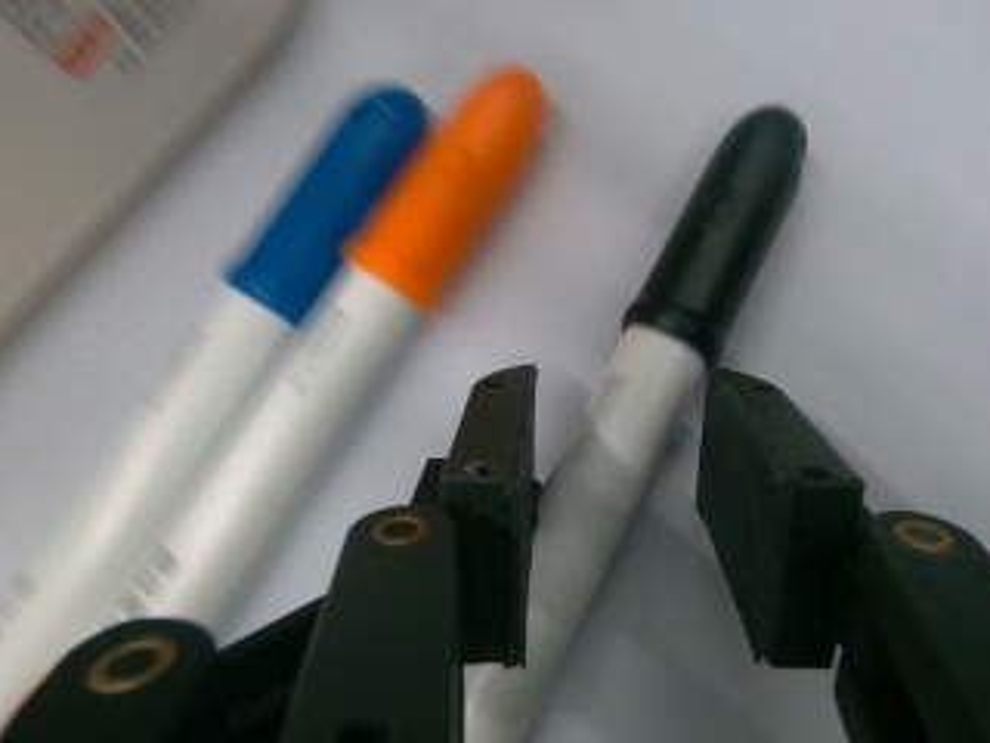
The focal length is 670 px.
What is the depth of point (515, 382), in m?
0.091
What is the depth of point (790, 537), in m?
0.068
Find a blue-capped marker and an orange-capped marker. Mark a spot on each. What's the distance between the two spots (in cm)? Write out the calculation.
Blue-capped marker: pixel (60, 595), depth ≈ 10.3 cm
Orange-capped marker: pixel (447, 193), depth ≈ 11.4 cm
Difference in the image plane ≈ 8.7 cm
Depth difference = 11.4 - 10.3 = 1.1 cm
Straight-line distance = √(difference in the image plane² + depth difference²) = √(8.7² + 1.1²) = 8.8 cm
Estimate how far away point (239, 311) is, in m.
0.112
